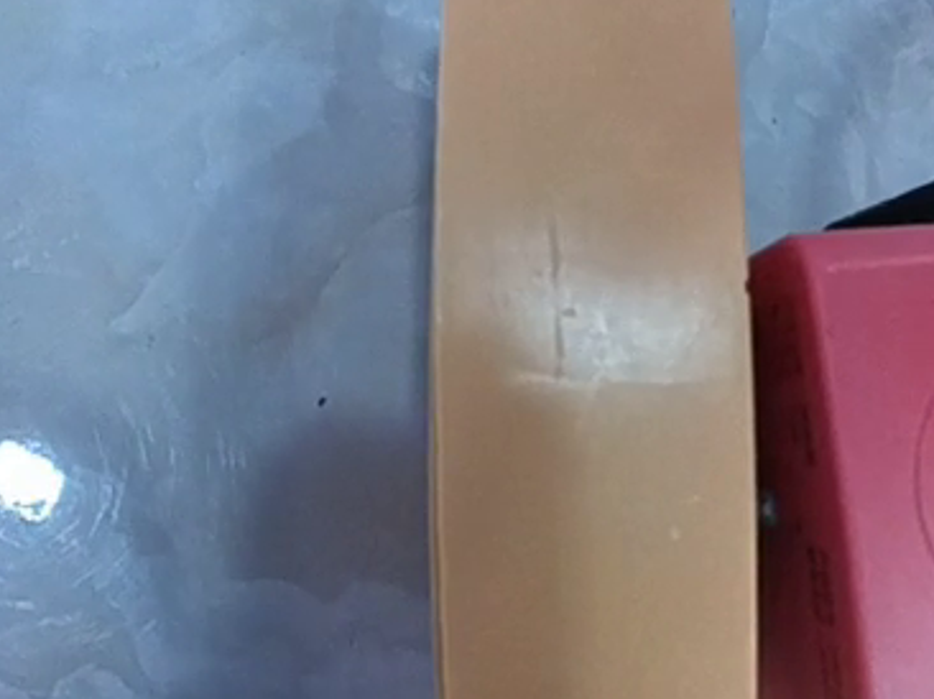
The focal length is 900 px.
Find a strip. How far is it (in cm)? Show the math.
Position in the image: (595, 511)
Opposite edges: (435, 417), (751, 417)
Size in the image = 751 - 435 = 316 px
Actual size ~ 3.0 cm
Distance from the camera = focal length * actual size / size in the image = 900 * 3.0 / 316 = 8.5 cm
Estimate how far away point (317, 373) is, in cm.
13.2
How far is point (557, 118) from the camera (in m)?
0.086
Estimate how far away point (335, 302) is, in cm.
13.5
